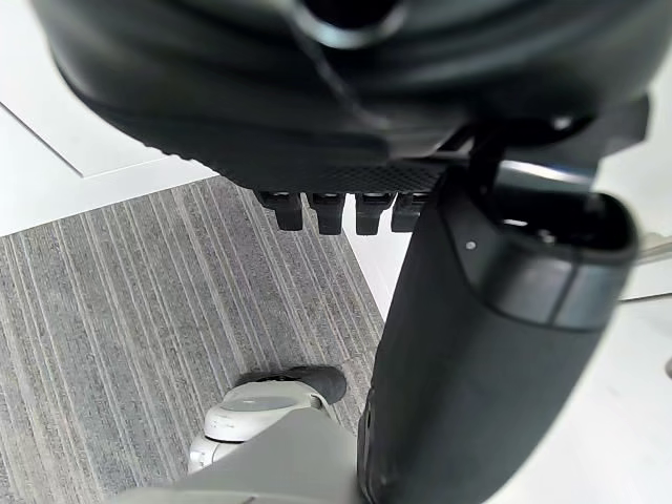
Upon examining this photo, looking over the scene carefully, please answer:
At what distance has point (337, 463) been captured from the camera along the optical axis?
0.367ft

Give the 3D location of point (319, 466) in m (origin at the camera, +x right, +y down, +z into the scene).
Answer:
(-0.010, 0.070, 0.111)

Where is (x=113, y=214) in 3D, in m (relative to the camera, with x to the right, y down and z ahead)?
(-0.433, -0.098, 0.581)

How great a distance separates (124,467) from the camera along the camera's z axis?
19.79 inches

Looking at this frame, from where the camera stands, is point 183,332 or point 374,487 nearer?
point 374,487

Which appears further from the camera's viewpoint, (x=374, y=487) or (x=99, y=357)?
(x=99, y=357)

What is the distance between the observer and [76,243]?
0.56m

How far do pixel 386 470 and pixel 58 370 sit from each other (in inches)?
26.08

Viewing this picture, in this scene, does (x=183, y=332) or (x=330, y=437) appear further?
(x=183, y=332)

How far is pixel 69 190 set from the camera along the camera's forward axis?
52.4 cm

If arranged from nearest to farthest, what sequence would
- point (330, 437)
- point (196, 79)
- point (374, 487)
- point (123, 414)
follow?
point (196, 79) → point (374, 487) → point (330, 437) → point (123, 414)

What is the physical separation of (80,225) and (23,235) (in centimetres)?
9.1

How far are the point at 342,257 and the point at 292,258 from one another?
0.10 m

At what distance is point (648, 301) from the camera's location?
0.544ft

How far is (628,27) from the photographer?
38 mm

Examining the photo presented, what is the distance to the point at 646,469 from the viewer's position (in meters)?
0.21

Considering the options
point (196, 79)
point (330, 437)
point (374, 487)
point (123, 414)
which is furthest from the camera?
point (123, 414)

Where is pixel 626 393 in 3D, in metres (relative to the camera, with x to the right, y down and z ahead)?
(0.181, 0.082, 0.206)

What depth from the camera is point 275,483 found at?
127 mm

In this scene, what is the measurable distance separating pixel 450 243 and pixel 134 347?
2.076ft

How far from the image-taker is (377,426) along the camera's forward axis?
7.5 centimetres

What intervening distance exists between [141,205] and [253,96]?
671 millimetres

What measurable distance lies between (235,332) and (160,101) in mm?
568
